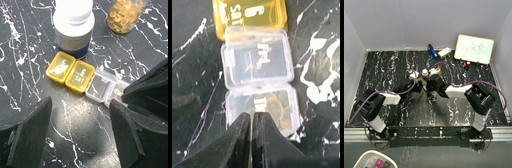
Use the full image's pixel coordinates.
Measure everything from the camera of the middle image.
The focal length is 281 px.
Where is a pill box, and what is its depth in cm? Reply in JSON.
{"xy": [252, 33], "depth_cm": 15.6}
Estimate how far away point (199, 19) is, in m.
0.192
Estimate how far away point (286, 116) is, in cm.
15.2
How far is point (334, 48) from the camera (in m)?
0.169
